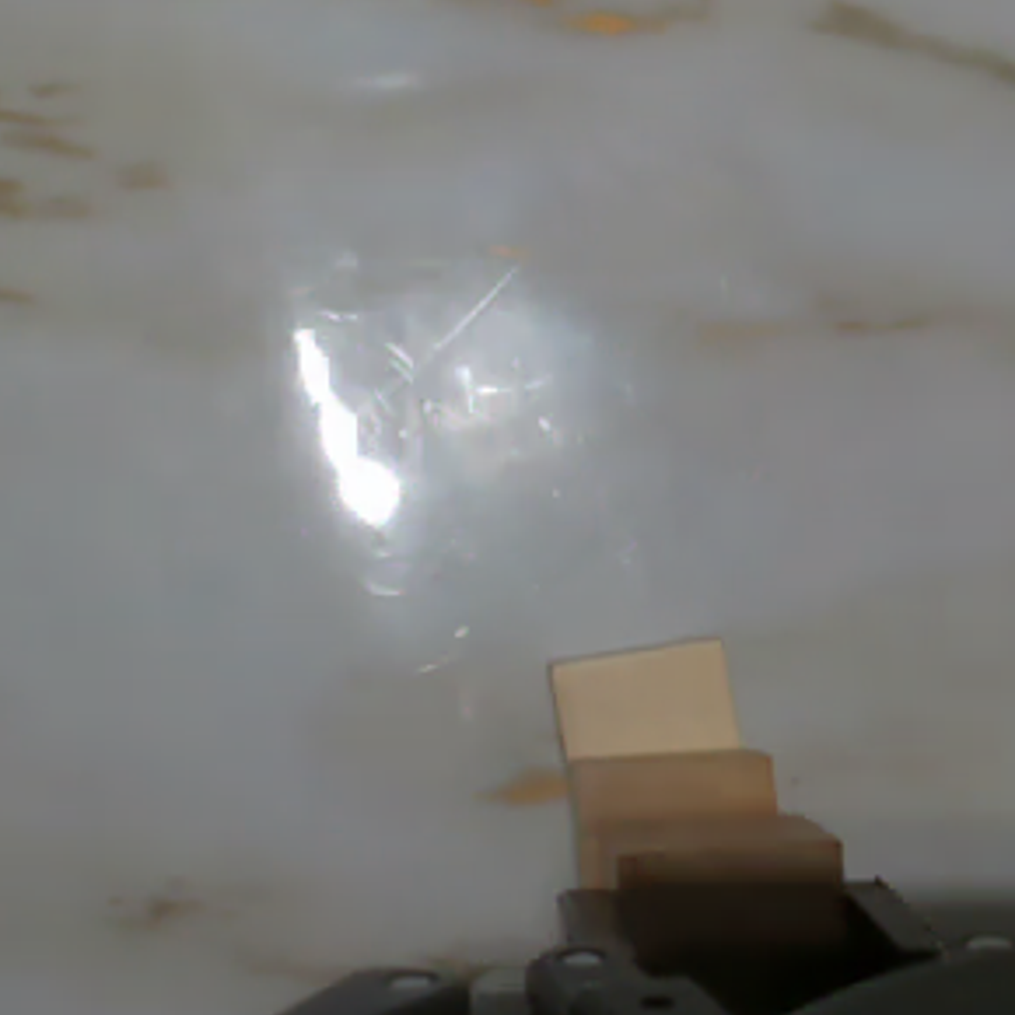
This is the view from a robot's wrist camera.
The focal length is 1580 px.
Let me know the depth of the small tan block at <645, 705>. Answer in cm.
It's 29.3 cm away.
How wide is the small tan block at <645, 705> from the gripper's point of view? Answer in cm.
Probably around 1.9 cm.
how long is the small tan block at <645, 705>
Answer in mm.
Around 32 mm, longest side.
